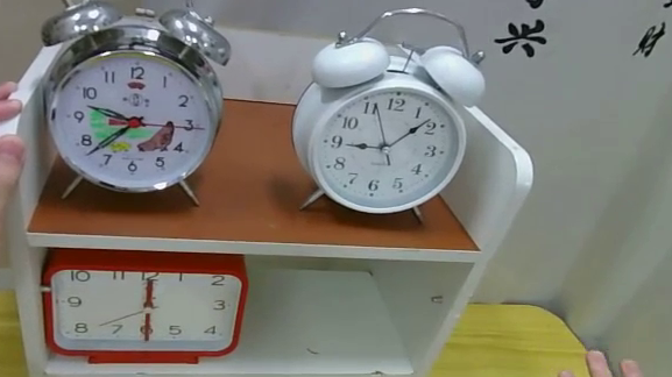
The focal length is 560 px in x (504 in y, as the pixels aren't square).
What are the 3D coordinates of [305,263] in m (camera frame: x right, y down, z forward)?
(-0.032, 0.085, 0.571)

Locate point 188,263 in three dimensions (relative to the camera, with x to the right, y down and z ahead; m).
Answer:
(-0.105, 0.060, 0.386)

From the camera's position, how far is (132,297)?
1.291 ft

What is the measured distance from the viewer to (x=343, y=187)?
38.7 cm

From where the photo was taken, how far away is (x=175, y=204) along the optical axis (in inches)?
14.26

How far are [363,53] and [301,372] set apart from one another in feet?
0.923

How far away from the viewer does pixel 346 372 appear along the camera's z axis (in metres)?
0.458

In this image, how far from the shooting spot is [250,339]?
471 millimetres

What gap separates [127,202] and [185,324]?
0.425ft

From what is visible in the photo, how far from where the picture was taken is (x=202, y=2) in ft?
1.613

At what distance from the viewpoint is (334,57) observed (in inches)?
13.69

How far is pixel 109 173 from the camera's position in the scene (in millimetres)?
338

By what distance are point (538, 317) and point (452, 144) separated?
0.566 metres

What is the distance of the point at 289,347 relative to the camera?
0.473 metres

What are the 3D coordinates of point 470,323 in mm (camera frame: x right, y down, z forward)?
(186, 210, 810)

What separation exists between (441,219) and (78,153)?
0.850 feet
